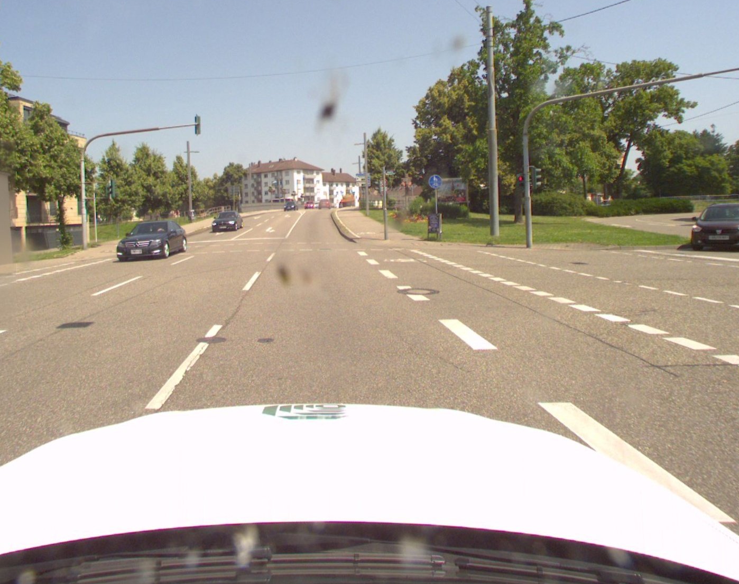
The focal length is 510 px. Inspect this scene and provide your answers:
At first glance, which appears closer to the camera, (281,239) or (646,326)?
(646,326)

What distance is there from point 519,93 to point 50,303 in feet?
110

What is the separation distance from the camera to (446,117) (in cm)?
5783

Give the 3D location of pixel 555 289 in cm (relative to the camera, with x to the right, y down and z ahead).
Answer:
(340, -12, 1041)

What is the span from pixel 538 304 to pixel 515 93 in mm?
31130

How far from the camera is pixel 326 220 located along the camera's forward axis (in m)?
47.1

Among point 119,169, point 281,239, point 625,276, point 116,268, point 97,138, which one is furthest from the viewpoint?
point 119,169

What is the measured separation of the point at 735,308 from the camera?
8579mm

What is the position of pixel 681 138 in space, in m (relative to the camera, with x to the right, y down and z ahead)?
(38.31, -19.30, 68.27)

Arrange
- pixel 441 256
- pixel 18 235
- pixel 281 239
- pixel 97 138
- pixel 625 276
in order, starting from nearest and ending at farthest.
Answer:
pixel 625 276, pixel 441 256, pixel 97 138, pixel 281 239, pixel 18 235

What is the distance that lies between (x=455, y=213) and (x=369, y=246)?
74.5ft

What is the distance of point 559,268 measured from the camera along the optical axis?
14.0 m

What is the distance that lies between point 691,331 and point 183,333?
250 inches

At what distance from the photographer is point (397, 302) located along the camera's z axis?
29.5 ft

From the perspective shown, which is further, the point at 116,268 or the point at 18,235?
the point at 18,235

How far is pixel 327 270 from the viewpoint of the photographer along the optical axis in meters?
13.9

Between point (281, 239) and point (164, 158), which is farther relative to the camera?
point (164, 158)

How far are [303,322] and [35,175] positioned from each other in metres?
26.4

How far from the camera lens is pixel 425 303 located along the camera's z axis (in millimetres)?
8877

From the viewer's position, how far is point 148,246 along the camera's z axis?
58.7 feet

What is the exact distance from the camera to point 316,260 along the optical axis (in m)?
16.4

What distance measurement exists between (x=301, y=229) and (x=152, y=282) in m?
24.9

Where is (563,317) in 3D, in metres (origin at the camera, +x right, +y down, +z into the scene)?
(2.65, 0.29, 7.85)
